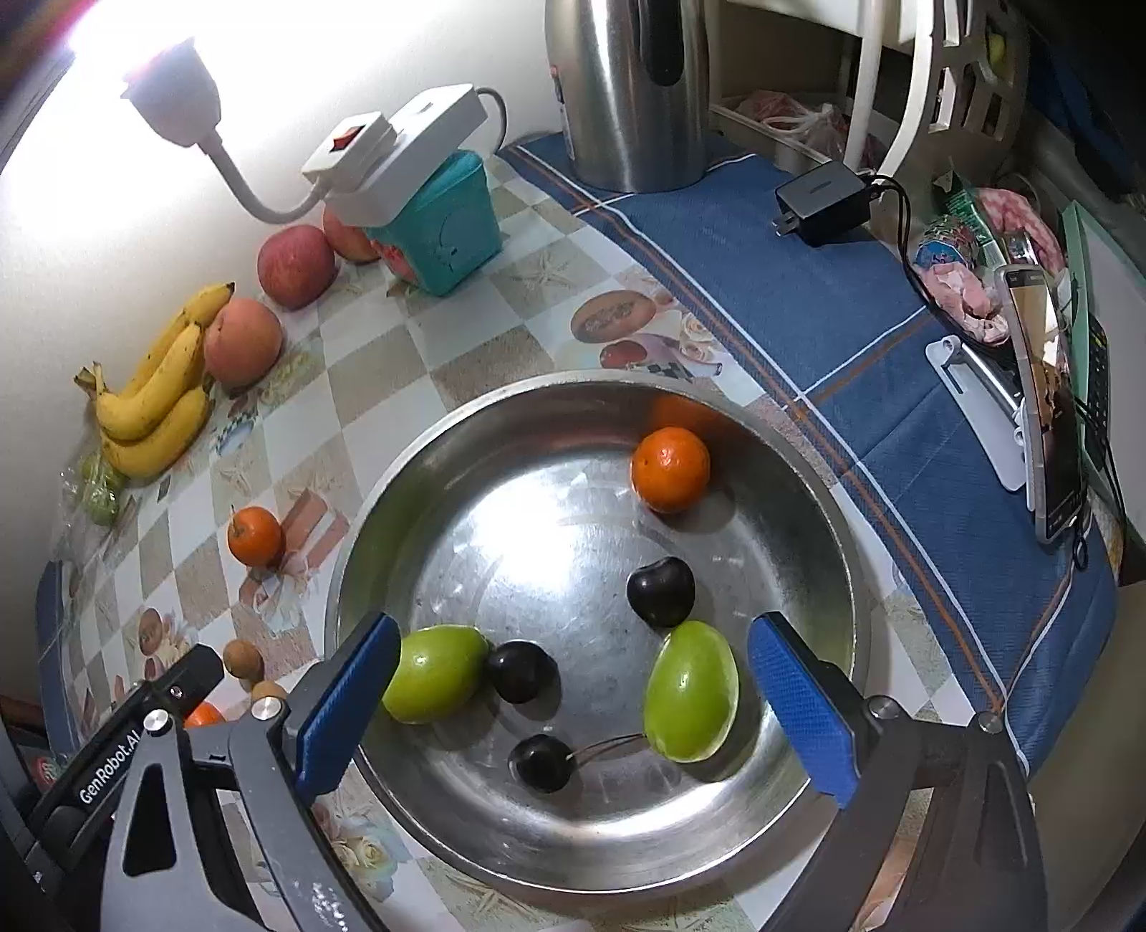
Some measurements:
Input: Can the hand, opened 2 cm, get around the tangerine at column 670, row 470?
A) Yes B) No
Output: B)
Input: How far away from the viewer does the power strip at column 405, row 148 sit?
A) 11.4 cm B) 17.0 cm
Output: B)
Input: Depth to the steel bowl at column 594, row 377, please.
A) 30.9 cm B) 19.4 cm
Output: B)
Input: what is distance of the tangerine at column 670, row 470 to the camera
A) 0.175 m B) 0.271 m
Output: A)
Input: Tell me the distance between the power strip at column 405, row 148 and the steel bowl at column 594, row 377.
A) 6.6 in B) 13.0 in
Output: A)
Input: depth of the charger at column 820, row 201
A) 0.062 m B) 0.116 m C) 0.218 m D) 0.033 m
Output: C)
